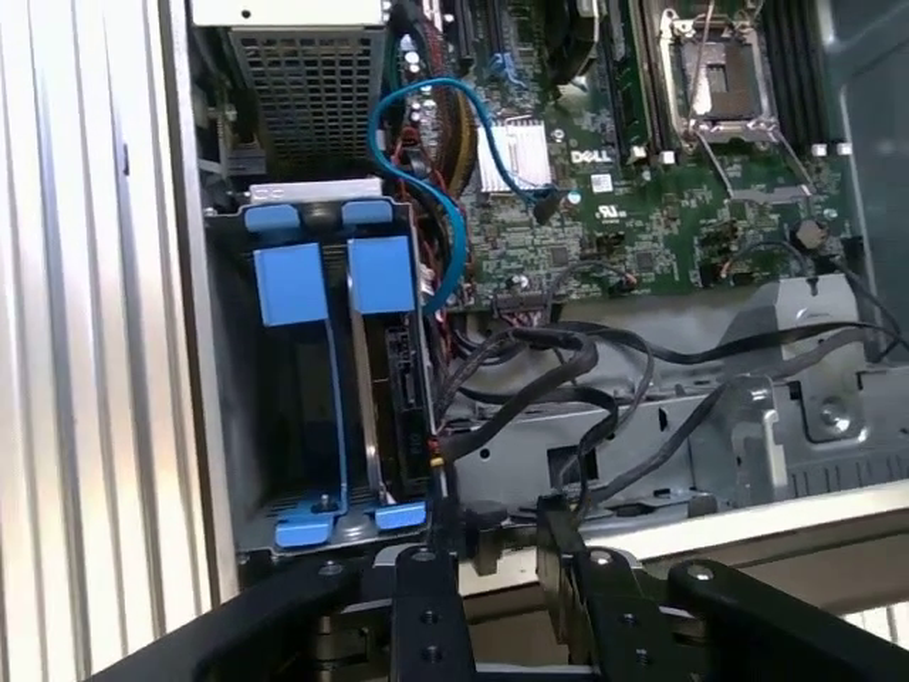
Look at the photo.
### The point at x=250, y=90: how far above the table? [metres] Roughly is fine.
0.13 metres

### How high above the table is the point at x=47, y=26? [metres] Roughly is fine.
0.00 metres

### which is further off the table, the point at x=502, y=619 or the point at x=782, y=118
the point at x=502, y=619

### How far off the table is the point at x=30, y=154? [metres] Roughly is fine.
0.00 metres

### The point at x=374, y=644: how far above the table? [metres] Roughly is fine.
0.24 metres

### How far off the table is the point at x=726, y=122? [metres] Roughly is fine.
0.02 metres

